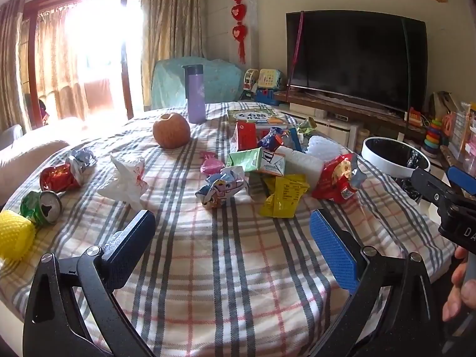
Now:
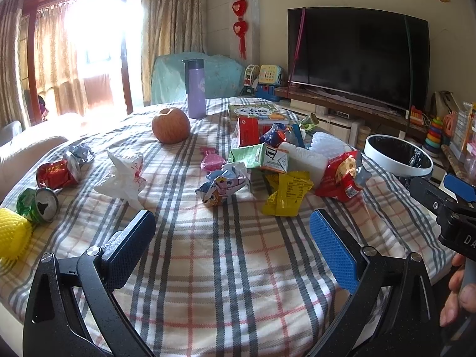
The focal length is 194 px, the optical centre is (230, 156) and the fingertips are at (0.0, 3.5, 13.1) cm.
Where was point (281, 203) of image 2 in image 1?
[278, 205]
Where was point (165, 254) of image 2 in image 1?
[166, 254]
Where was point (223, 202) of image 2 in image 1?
[222, 204]
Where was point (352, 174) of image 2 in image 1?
[347, 176]
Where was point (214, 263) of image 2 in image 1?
[214, 262]
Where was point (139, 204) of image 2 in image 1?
[141, 207]
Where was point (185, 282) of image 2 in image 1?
[186, 281]
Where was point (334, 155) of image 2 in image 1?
[330, 158]
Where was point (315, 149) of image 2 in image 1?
[311, 152]
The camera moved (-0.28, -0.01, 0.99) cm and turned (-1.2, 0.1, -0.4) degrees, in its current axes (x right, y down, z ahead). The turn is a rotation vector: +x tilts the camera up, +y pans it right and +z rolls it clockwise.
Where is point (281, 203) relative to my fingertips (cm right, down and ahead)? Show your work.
Same point in image 1: (278, 205)
Lens distortion: small
Corrected for the turn = (278, 205) rotated by (1.2, -0.1, 0.4) degrees = (277, 201)
Shift in x = 277 - 281 = -4 px, too small to triangulate
Depth: about 22.6 cm
Right of the camera: about 6.2 cm
Down from the camera: about 5.8 cm
From the fingertips = (right, down, depth) - fingertips = (6.2, 5.8, 22.6) - (0.0, 3.5, 13.1) = (6.2, 2.3, 9.5) cm
Between the fingers? no
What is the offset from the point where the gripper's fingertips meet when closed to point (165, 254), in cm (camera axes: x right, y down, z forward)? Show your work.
Same point in image 1: (166, 254)
Lens distortion: too large to triangulate
Depth: about 18.1 cm
Right of the camera: about -7.1 cm
Down from the camera: about 10.6 cm
From the fingertips = (right, down, depth) - fingertips = (-7.1, 10.6, 18.1) - (0.0, 3.5, 13.1) = (-7.1, 7.1, 5.0) cm
Between the fingers? no
